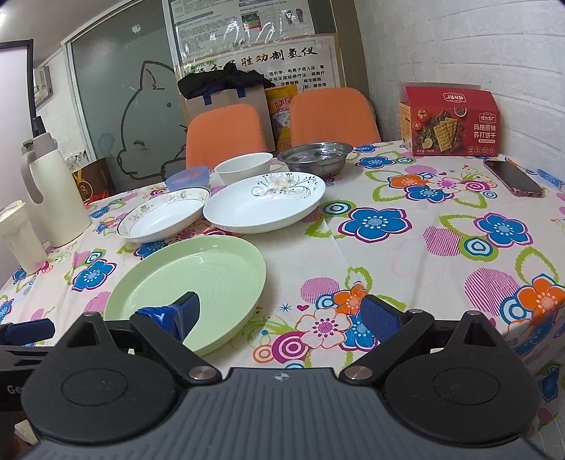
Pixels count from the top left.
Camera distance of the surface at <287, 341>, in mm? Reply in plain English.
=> The distance between the lens and the surface at <287, 341> is 193 millimeters.
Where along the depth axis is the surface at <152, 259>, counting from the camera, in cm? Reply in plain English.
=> From where the picture was taken, the surface at <152, 259> is about 30.2 centimeters away.
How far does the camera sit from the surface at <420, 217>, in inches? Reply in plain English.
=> The range from the camera to the surface at <420, 217> is 12.0 inches.
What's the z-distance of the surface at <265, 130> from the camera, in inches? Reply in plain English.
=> The z-distance from the camera to the surface at <265, 130> is 50.0 inches.
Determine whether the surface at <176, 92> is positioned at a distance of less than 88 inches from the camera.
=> yes
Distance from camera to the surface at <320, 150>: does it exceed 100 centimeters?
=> no
